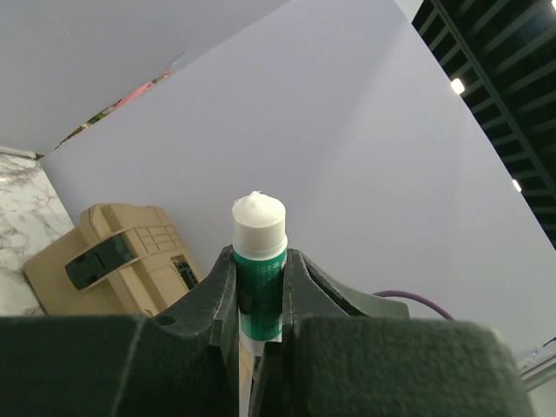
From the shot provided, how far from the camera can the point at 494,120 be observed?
2.496 meters

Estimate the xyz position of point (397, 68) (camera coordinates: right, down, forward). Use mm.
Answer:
(274, -340, 796)

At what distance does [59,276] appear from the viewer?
0.584 metres

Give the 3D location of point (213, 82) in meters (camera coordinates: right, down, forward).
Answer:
(-0.168, -0.321, 0.840)

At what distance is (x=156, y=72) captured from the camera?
32.93 inches

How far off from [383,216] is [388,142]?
175 mm

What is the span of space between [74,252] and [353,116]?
0.643m

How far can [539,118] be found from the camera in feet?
7.227

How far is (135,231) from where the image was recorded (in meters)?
0.598

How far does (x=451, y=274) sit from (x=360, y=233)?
22.7 cm

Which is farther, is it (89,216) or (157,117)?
(157,117)

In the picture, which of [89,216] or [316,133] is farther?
[316,133]

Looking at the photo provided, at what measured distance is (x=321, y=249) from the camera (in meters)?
0.809

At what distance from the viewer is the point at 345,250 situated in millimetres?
804

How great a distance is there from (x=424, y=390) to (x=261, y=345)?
0.068 feet

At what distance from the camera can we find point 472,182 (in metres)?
0.775

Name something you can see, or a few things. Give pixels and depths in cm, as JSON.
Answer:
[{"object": "glue stick", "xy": [259, 260], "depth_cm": 11.9}]

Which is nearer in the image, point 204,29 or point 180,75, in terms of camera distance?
point 204,29
